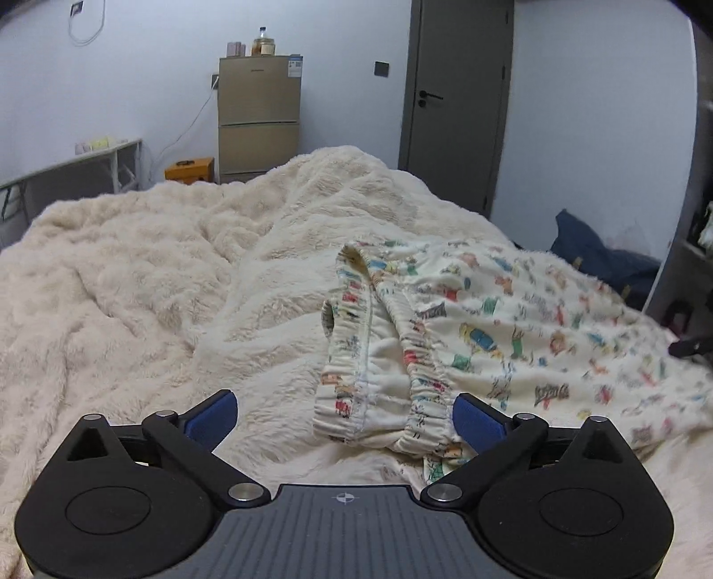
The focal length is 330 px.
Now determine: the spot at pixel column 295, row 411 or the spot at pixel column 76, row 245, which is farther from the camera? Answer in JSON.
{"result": "spot at pixel column 76, row 245"}
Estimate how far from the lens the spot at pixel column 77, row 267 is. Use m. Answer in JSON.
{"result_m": 0.489}
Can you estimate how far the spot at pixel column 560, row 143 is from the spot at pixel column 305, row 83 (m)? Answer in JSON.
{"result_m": 1.574}
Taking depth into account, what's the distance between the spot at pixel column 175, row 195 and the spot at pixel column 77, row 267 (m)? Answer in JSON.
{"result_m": 0.459}
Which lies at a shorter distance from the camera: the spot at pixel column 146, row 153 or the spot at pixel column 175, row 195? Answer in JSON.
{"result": "spot at pixel column 175, row 195"}
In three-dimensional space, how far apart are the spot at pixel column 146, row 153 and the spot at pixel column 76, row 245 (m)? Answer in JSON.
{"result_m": 1.417}
